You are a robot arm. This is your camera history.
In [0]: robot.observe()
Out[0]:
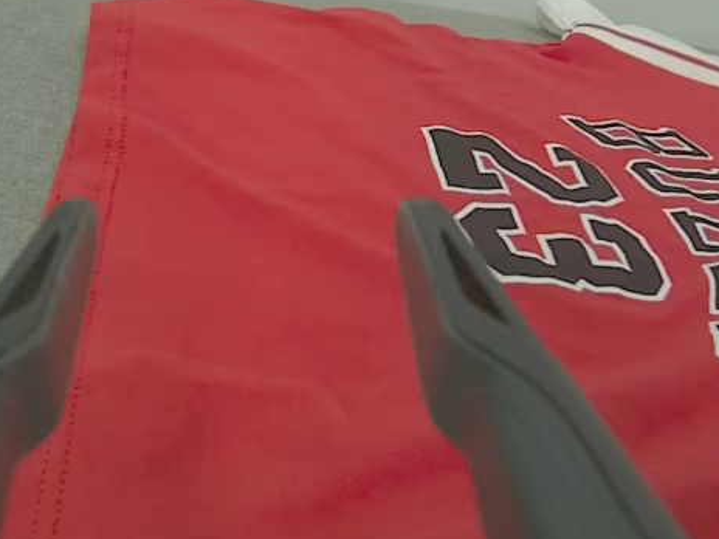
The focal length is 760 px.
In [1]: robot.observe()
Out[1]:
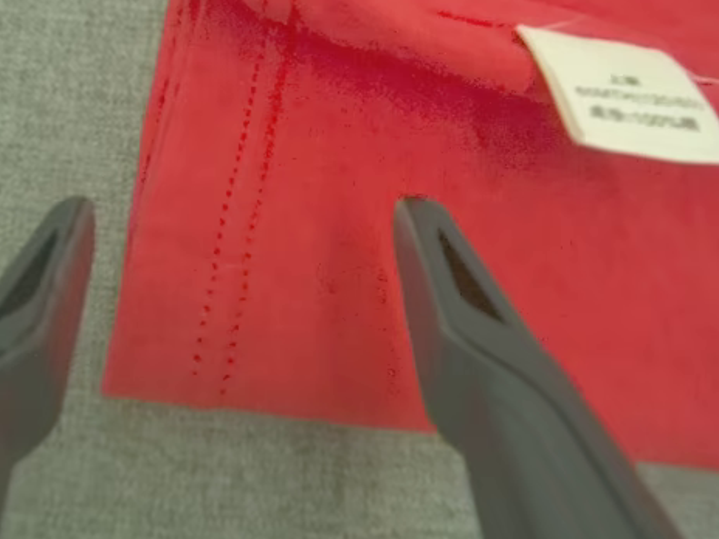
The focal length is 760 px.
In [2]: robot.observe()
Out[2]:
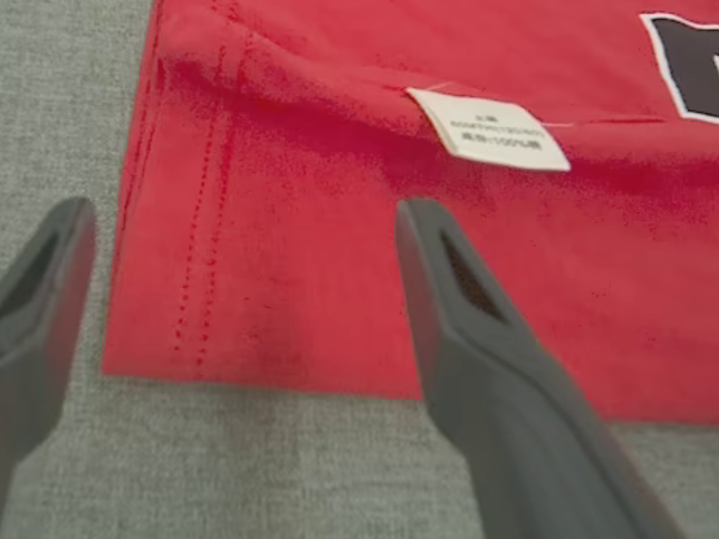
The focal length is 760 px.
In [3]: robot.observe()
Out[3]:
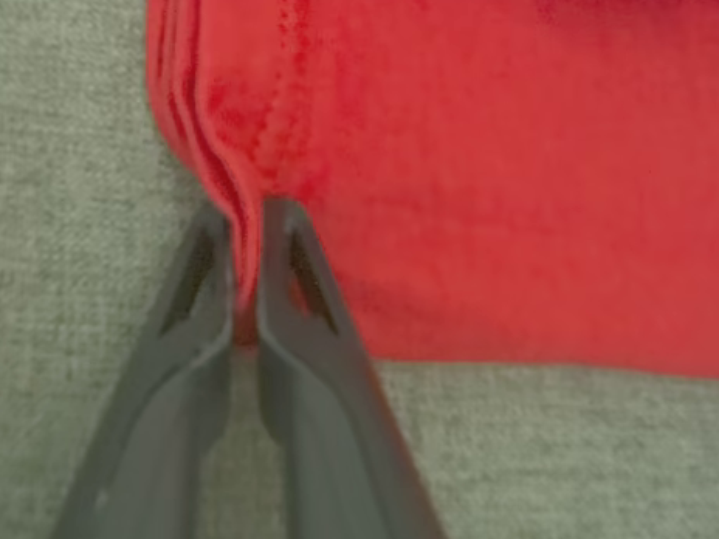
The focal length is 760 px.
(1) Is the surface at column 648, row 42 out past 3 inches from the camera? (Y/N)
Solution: Y.
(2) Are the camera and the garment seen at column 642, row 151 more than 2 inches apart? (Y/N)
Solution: Y.
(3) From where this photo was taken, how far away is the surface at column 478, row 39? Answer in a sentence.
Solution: It's 4.5 inches away.
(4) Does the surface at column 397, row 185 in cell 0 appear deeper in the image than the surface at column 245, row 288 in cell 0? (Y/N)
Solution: Y.
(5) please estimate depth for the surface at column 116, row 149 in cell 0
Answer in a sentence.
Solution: I'd estimate 10.0 inches.
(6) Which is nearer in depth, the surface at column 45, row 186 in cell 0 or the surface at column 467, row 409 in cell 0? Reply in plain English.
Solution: The surface at column 467, row 409 in cell 0, by the look of it.
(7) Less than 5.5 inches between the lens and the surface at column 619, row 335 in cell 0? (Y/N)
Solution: N.
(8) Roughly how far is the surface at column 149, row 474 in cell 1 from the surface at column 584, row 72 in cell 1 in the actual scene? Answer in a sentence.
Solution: I'd say 3.6 inches.
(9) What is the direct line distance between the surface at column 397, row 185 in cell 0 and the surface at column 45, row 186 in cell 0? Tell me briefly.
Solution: 5.0 inches
